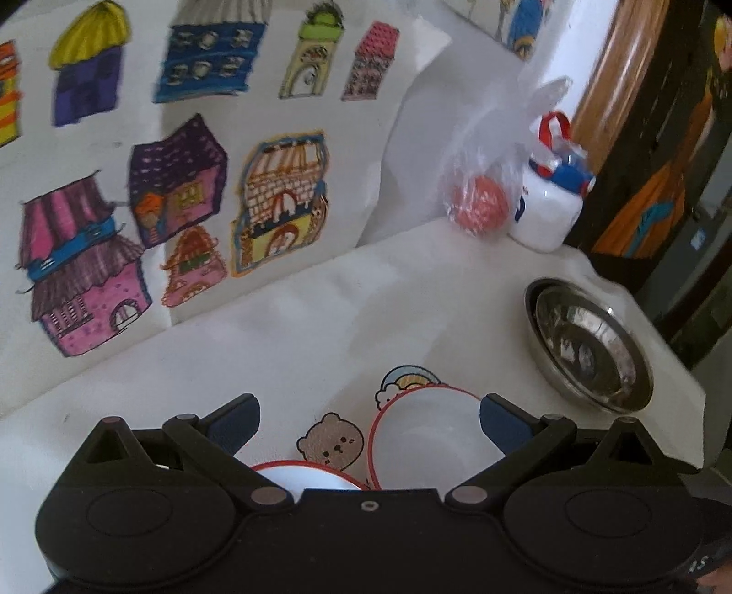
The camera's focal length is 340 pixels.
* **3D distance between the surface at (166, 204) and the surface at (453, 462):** 22.5 cm.
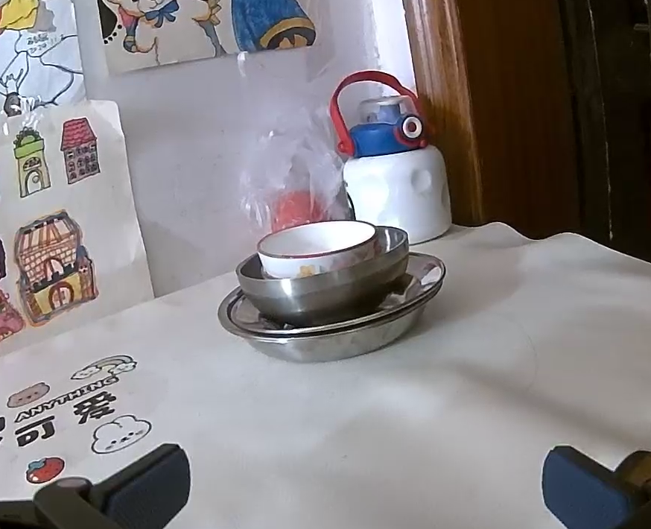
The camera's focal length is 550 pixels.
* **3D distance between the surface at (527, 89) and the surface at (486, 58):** 7.9 cm.
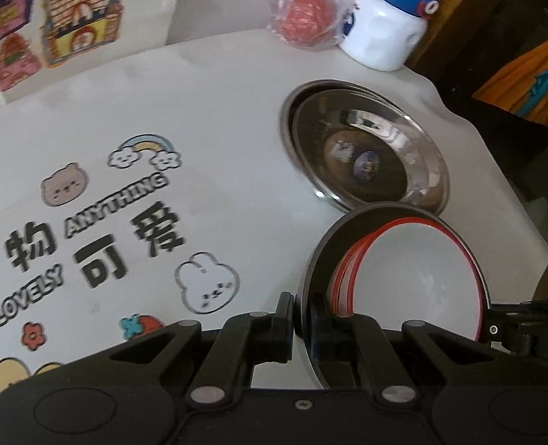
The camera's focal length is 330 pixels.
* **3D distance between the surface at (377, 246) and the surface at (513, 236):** 31.3 cm.
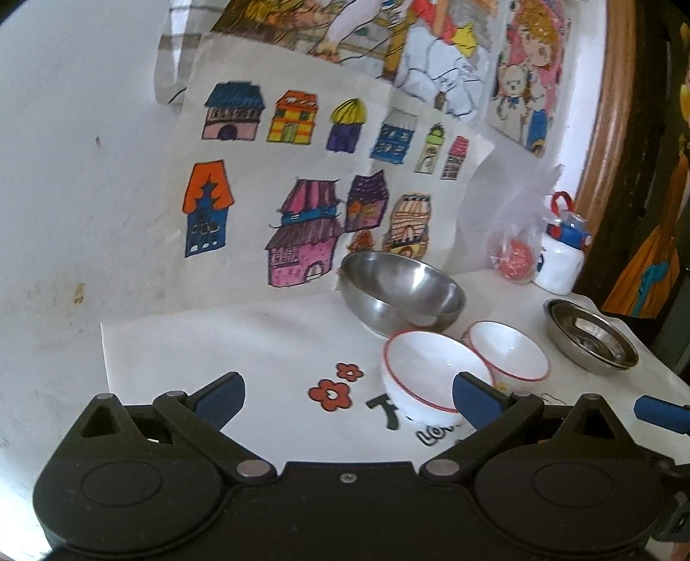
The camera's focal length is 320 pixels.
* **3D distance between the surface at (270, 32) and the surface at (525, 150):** 47.1 cm.
